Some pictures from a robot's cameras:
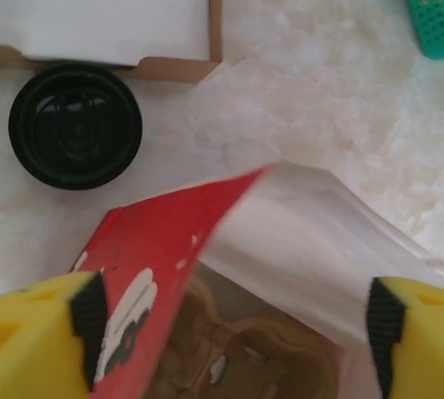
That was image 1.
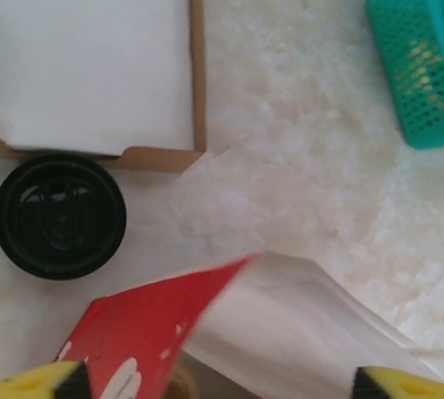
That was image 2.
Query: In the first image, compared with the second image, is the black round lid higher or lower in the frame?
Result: higher
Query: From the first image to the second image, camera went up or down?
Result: up
